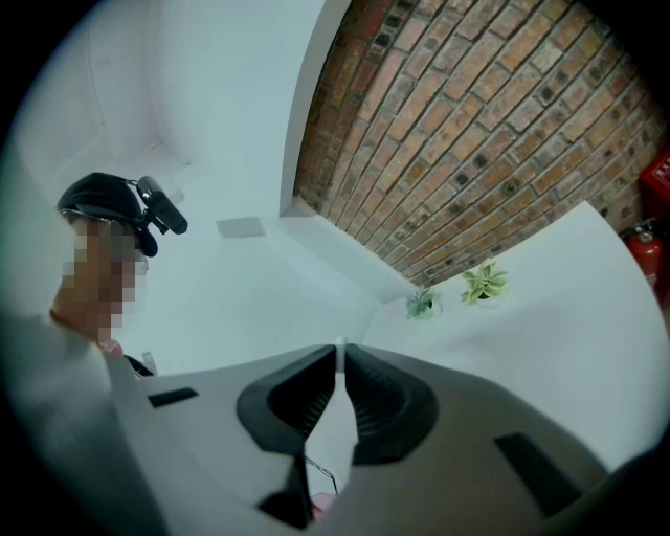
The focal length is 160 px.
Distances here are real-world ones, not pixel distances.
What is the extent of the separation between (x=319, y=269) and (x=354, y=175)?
0.454 meters

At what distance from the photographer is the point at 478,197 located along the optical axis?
37.7 centimetres

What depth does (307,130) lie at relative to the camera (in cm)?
49.1

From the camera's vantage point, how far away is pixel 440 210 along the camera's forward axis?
482 millimetres

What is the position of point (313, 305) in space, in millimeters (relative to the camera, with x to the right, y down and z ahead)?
(-139, 188, 753)

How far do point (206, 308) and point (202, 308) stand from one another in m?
0.020

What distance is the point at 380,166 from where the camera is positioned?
485mm

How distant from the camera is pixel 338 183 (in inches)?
24.17

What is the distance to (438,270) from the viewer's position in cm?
66.3

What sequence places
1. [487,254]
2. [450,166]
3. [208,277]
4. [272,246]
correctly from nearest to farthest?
[450,166] < [487,254] < [208,277] < [272,246]

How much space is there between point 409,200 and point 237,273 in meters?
0.820

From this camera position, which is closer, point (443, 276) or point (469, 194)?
point (469, 194)

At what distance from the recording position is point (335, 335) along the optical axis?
721 millimetres

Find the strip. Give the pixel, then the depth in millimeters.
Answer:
(336,414), 417 millimeters

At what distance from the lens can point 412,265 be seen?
2.366 feet

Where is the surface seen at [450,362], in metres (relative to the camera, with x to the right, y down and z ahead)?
(0.220, 0.195, 0.253)

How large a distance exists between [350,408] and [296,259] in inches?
27.32

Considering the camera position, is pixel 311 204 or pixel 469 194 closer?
pixel 469 194
